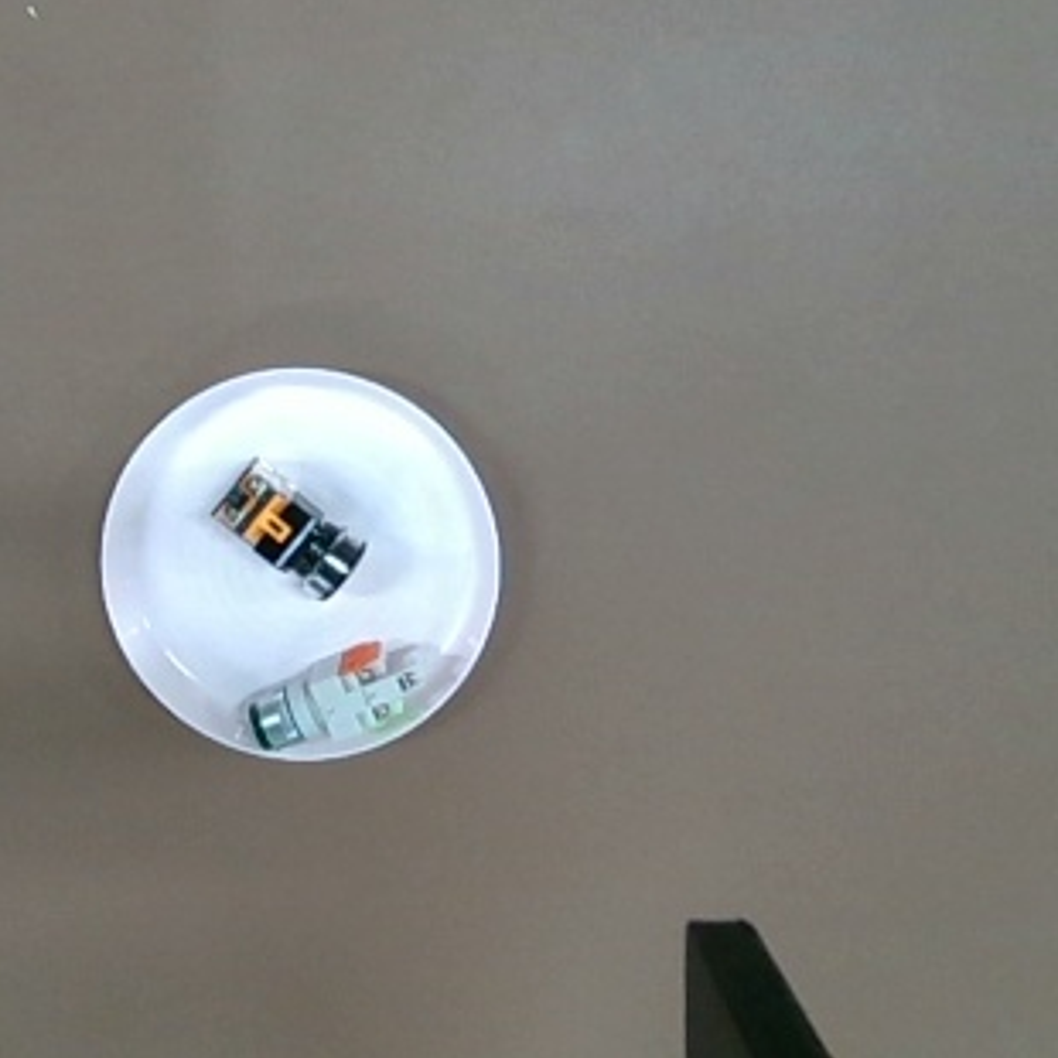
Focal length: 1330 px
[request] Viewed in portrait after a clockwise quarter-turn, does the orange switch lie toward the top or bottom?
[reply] top
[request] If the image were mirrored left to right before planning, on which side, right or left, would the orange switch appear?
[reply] right
